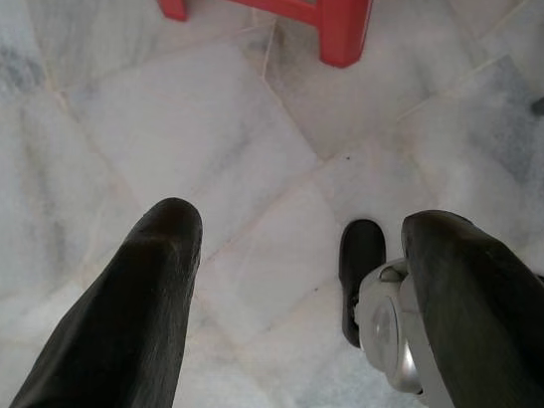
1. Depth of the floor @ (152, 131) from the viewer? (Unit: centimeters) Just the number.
64.7
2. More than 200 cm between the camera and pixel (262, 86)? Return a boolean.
False
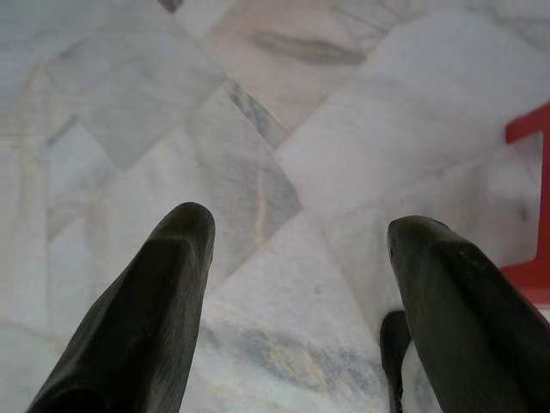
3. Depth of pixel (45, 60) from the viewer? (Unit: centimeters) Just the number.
83.9
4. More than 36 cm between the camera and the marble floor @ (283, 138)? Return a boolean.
True
